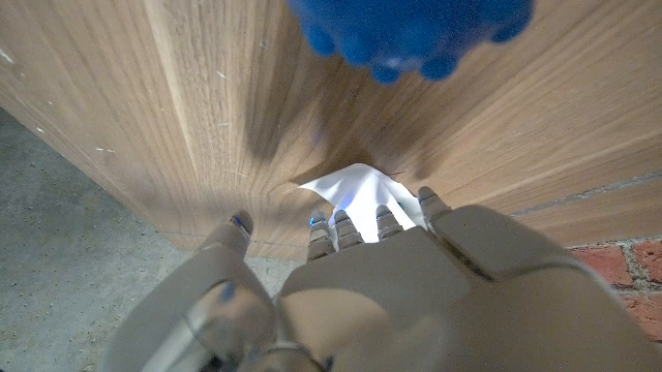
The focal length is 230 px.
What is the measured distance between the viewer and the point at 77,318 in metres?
0.615

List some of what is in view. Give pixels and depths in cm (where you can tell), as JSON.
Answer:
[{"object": "paper", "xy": [356, 191]}, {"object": "ball", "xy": [415, 30], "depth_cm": 3.5}]

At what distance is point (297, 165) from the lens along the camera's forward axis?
19.9 centimetres

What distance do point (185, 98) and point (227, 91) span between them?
0.090 feet

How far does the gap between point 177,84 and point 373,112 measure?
0.365 ft

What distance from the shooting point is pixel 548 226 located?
0.329 meters

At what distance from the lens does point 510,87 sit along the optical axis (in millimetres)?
119

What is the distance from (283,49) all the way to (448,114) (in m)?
0.099

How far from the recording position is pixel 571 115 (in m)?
0.134

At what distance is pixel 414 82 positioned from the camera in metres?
0.118

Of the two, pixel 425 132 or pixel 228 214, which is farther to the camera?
pixel 228 214

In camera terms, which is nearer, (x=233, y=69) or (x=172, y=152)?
(x=233, y=69)

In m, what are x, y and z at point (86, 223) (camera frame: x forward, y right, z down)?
(0.684, -0.712, 0.085)

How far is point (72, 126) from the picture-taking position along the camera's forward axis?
16.6cm

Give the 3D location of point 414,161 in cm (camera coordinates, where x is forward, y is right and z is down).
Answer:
(18.7, 7.2, -2.3)

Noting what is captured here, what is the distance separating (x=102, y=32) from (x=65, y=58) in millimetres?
34

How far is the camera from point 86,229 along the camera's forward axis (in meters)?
0.680
